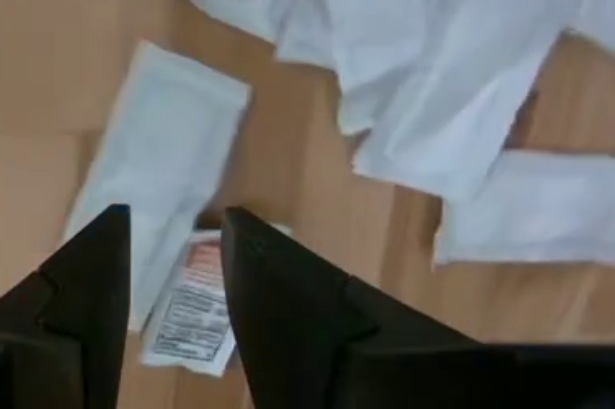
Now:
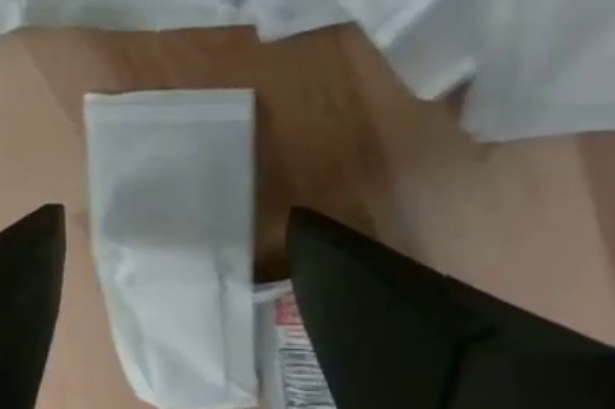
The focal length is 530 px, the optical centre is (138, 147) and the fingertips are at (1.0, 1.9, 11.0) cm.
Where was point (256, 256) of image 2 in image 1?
[206, 207]
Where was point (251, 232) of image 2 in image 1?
[213, 187]
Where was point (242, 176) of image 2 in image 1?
[222, 142]
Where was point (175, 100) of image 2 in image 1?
[201, 72]
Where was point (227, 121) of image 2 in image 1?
[226, 101]
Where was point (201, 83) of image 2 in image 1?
[223, 68]
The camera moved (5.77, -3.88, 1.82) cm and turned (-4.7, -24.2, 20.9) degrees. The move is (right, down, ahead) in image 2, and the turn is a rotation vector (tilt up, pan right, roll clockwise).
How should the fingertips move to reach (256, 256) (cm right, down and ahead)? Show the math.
In image 1: (206, 207)
Lens distortion: small
Without the rotation = (206, 207) rotated by (4.7, 24.2, -20.9) degrees = (469, 92)
Parallax in x = 469 − 256 = 213 px
Pixels from centre = 469 − 138 = 331 px
Depth = (focal length × move right − pixels from centre × move ahead) ÷ parallax = (530 × 5.77 − 331 × 1.82) ÷ 213 = (3058.1 − 602.42) ÷ 213 = 2455.68 ÷ 213 = 11.5 cm
Right of the camera = (x − centre x) × depth ÷ focal length = (256 − 138) × 11.5 ÷ 530 = 2.6 cm
Down from the camera = (y − centre y) × depth ÷ focal length = (256 − 147) × 11.5 ÷ 530 = 2.4 cm
Offset = (right, down, depth) − fingertips = (2.6, 2.4, 11.5) − (1.0, 1.9, 11.0) = (1.6, 0.5, 0.5) cm
Would the fingertips close on that exact spot? yes
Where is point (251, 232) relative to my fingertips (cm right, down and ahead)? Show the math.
In image 1: (213, 187)
Lens distortion: small
Without the rotation = (213, 187) rotated by (4.7, 24.2, -20.9) degrees = (470, 67)
Parallax in x = 470 − 251 = 219 px
Pixels from centre = 470 − 138 = 332 px
Depth = (focal length × move right − pixels from centre × move ahead) ÷ parallax = (530 × 5.77 − 332 × 1.82) ÷ 219 = (3058.1 − 604.24) ÷ 219 = 2453.86 ÷ 219 = 11.2 cm
Right of the camera = (x − centre x) × depth ÷ focal length = (251 − 138) × 11.2 ÷ 530 = 2.4 cm
Down from the camera = (y − centre y) × depth ÷ focal length = (232 − 147) × 11.2 ÷ 530 = 1.8 cm
Offset = (right, down, depth) − fingertips = (2.4, 1.8, 11.2) − (1.0, 1.9, 11.0) = (1.4, -0.1, 0.2) cm
Would the fingertips close on that exact spot? yes
